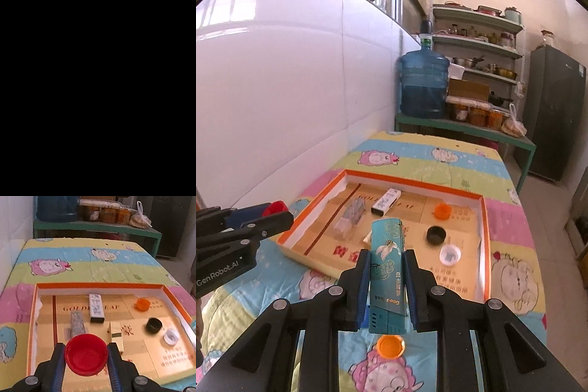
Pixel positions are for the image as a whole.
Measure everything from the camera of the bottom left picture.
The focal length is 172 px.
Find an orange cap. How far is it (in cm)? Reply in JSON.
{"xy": [142, 304], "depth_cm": 35.1}
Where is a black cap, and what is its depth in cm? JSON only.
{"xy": [154, 325], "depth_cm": 29.8}
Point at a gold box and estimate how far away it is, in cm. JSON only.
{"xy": [117, 335], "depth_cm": 26.6}
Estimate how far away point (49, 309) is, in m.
0.324
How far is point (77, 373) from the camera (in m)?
0.113
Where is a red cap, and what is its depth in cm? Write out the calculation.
Pixel: (86, 355)
Edges: (86, 333), (86, 376)
Size in pixels = 376 - 333 = 43 px
True size ~ 3.1 cm
Distance from the camera = focal length * true size / size in pixels = 172 * 3.1 / 43 = 12.4 cm
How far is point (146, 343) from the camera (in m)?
0.280
